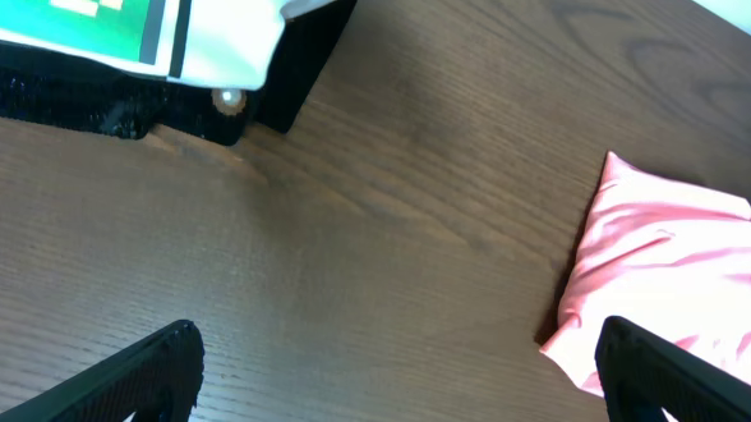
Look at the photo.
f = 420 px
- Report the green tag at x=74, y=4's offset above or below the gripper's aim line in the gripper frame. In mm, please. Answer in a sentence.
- For the arm to point straight at the green tag at x=74, y=4, its up/down shift in the end effector's frame is 67 millimeters up.
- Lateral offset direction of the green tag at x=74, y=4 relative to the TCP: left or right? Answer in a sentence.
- The side of the gripper that the green tag at x=74, y=4 is on is the left.
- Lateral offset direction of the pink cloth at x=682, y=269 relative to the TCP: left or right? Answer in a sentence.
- The side of the gripper that the pink cloth at x=682, y=269 is on is the right.
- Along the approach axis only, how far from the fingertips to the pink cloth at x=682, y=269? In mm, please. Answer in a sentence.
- Measured along the approach axis, the fingertips are short of the pink cloth at x=682, y=269 by 229 millimeters.
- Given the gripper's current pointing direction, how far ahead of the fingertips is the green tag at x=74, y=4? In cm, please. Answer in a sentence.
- Only counting the approach direction, the green tag at x=74, y=4 is forward of the fingertip plane by 14.1 centimeters.
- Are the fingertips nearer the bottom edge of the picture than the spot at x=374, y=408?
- No.
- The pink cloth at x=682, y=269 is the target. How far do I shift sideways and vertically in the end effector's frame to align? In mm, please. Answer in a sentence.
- Aligning the claw with the pink cloth at x=682, y=269 in the end effector's frame takes 260 millimeters right and 150 millimeters down.
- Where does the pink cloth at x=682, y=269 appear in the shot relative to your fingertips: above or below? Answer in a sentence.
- In the shot, the pink cloth at x=682, y=269 is above the fingertips.
